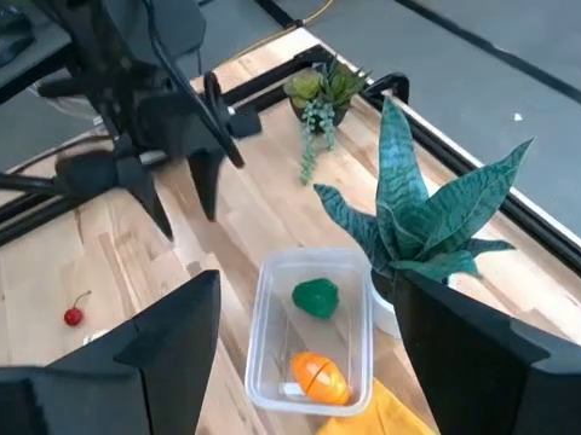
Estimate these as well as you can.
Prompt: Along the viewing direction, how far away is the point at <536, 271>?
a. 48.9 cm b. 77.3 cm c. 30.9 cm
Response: a

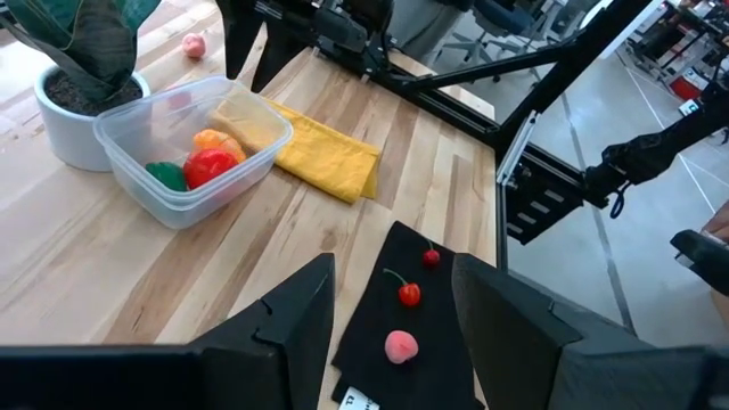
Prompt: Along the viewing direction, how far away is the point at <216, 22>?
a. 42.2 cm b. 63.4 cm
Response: b

